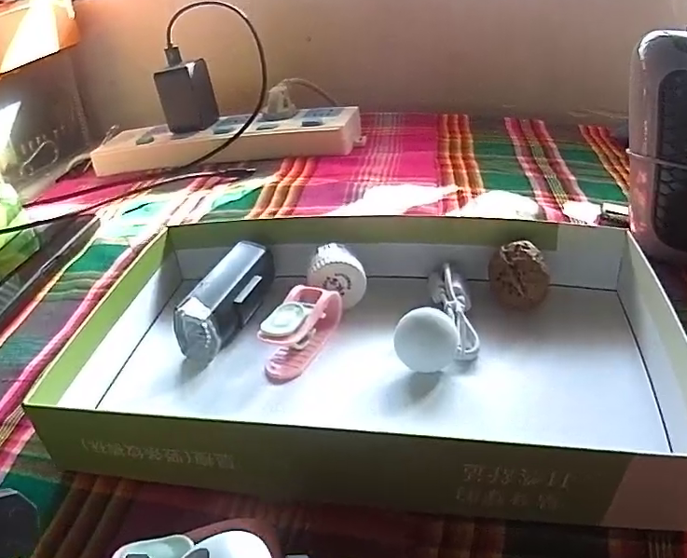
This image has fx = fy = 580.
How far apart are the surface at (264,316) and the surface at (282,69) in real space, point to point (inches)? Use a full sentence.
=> A straight line from the surface at (264,316) to the surface at (282,69) would be 16.7 inches long.
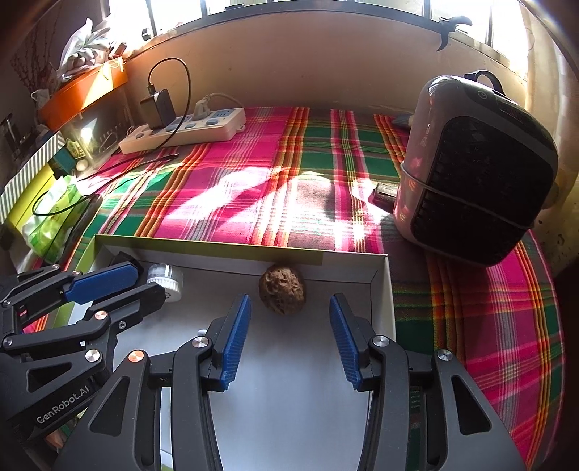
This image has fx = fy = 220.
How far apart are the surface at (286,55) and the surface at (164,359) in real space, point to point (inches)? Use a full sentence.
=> A straight line from the surface at (286,55) to the surface at (164,359) would be 17.6 inches long.
